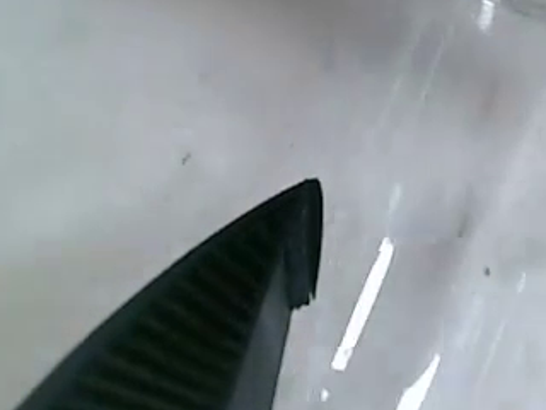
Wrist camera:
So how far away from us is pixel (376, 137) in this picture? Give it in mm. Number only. 154
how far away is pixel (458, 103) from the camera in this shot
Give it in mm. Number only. 150
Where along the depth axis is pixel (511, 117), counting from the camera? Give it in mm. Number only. 149
